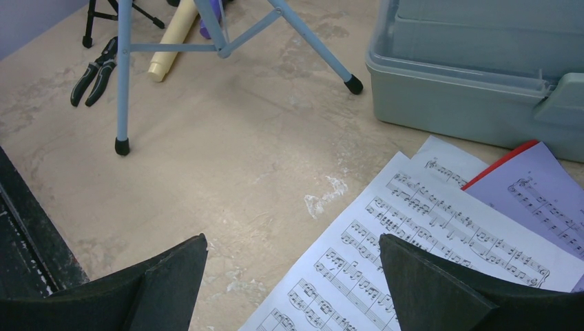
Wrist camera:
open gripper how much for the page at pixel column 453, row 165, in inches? My estimate is 2.7 inches.
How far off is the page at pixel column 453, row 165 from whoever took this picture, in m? I'd estimate 0.359 meters.
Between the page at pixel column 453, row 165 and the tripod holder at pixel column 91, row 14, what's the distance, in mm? Approximately 697 millimeters.
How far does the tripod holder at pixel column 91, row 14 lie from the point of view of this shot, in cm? 57.7 centimeters from the camera.
